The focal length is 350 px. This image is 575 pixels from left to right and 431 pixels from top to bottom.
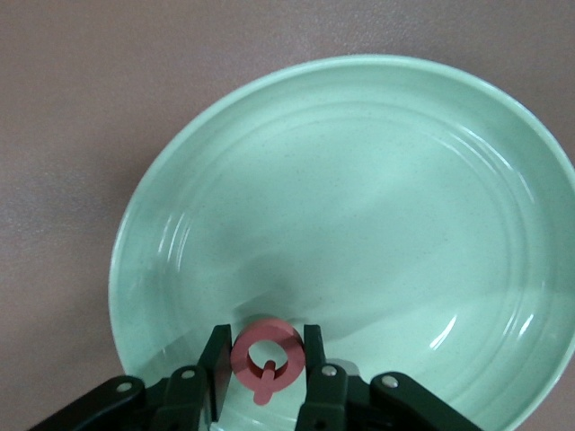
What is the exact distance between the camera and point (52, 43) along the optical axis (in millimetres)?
132

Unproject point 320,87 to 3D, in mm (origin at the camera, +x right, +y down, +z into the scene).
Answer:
(11, -47, 127)

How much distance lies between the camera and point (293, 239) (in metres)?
0.15

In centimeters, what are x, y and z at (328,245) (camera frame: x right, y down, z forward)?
(1.7, 1.3, 15.6)

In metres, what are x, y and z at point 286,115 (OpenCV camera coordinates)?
(-0.001, -0.040, 0.135)

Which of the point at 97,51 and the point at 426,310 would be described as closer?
the point at 97,51

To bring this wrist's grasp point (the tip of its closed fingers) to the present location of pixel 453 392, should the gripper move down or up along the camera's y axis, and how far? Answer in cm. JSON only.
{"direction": "down", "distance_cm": 3.0}

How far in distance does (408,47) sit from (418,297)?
0.364 feet

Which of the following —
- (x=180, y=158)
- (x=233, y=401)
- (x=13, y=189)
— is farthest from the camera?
(x=233, y=401)

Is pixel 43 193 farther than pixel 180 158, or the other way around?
pixel 43 193

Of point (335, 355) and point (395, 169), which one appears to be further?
point (335, 355)

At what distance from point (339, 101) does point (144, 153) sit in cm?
8.3

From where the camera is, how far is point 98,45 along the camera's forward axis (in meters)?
0.13

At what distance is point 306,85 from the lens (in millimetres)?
124

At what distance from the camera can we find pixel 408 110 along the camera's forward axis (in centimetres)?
13.7

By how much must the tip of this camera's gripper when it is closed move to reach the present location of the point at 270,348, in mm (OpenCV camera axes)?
(2, 4, 3)

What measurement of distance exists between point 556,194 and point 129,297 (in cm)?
17.4

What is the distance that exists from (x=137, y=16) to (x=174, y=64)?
2.1cm

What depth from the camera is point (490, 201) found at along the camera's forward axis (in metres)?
0.15

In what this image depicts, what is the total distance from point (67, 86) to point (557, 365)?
0.24 metres

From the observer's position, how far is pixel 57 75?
135 millimetres

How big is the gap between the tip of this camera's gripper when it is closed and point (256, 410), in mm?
39

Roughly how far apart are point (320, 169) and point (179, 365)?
0.358ft

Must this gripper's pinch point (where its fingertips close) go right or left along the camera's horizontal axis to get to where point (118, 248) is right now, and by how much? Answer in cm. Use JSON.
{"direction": "left", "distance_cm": 5.2}

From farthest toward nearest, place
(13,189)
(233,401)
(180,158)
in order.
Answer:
(233,401) > (13,189) > (180,158)

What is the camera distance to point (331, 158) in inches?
5.75

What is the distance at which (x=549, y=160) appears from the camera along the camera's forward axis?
130 millimetres
